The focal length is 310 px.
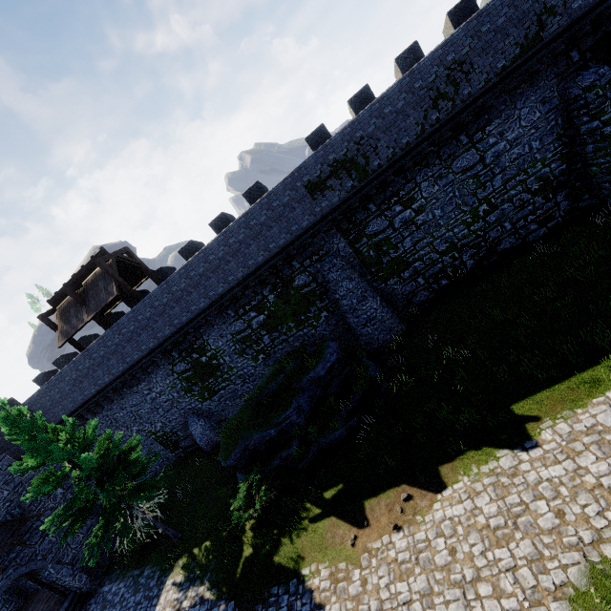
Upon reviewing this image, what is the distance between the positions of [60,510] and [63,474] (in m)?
1.37

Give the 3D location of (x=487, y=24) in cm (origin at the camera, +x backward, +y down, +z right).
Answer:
(-1211, -1114, 721)

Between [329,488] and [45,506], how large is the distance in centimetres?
1786

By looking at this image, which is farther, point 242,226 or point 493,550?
point 242,226

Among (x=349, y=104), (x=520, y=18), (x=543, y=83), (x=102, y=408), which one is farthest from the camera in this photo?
(x=102, y=408)

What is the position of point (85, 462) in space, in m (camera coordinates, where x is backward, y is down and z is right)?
(-12.66, 6.51, -9.12)

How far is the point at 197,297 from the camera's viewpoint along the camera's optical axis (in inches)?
688

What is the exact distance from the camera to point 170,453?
77.6ft

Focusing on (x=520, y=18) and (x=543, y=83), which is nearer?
(x=520, y=18)

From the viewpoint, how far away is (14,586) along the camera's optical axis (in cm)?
2050

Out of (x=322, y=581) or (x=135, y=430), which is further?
(x=135, y=430)

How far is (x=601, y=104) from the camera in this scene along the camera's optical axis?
41.6 feet

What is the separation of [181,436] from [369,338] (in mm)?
16229

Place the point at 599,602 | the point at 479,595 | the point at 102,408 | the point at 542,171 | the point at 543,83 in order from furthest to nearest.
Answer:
the point at 102,408, the point at 542,171, the point at 543,83, the point at 479,595, the point at 599,602

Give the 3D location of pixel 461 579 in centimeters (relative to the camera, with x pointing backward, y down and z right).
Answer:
(-755, 676, 386)

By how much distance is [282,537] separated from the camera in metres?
11.8

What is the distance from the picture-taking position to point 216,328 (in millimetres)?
18875

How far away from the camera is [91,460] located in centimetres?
1286

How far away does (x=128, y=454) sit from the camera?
14625mm

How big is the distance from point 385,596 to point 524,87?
19.6 metres

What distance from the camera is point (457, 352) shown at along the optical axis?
527 inches

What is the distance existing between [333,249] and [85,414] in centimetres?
2144

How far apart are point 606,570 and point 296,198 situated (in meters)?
15.3
